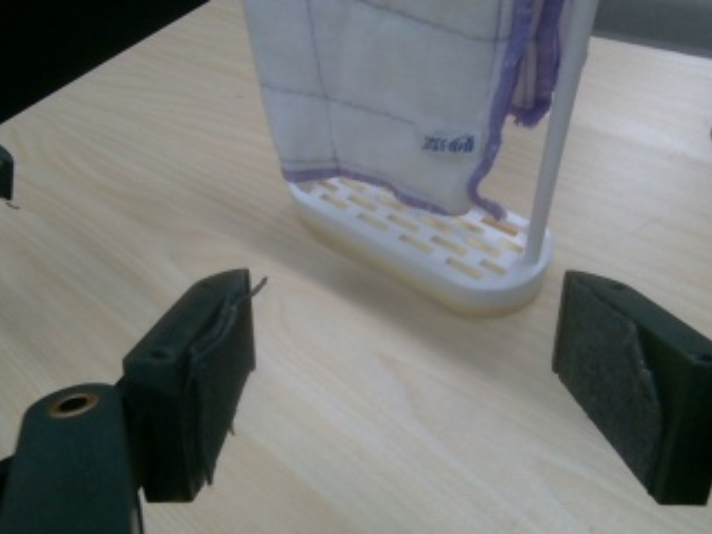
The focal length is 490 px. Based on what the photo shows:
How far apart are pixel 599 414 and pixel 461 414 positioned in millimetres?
142

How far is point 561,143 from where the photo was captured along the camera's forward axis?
18.1cm

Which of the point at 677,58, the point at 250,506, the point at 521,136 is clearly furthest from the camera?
the point at 677,58

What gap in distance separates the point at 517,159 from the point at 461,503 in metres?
0.219

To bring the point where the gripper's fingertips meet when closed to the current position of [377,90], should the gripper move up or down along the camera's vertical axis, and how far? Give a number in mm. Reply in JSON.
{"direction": "up", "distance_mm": 79}

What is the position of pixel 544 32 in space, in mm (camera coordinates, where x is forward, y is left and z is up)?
(170, -66, 83)

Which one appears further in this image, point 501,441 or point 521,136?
point 521,136

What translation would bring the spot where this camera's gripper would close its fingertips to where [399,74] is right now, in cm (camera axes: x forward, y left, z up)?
(7.4, -0.7, 8.1)

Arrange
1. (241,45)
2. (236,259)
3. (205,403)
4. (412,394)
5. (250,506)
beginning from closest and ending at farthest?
(205,403) < (250,506) < (412,394) < (236,259) < (241,45)

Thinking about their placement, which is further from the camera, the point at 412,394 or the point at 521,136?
the point at 521,136

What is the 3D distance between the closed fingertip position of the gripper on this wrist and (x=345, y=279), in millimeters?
169

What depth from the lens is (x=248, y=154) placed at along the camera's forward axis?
36.7cm

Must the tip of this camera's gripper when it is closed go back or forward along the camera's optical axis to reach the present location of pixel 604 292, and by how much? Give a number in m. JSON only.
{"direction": "back", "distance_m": 0.026}

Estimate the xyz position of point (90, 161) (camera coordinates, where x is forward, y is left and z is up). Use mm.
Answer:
(391, 215, 86)

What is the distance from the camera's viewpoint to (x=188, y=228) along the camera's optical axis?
0.327 metres

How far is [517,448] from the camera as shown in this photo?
20.9 cm

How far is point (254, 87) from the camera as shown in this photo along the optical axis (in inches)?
16.69

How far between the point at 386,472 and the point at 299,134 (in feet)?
0.526

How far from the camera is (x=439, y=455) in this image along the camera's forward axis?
212 mm

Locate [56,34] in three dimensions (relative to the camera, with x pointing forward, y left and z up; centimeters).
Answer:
(85.5, 53.1, 41.3)

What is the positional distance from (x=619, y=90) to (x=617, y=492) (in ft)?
0.936

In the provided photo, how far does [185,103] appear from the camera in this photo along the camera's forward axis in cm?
42.5

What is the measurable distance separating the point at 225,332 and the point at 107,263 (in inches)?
10.88

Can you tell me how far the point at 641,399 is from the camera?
0.074 metres

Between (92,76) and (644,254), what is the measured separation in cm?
50.9

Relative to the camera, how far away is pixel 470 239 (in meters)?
0.270

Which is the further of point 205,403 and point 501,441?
point 501,441
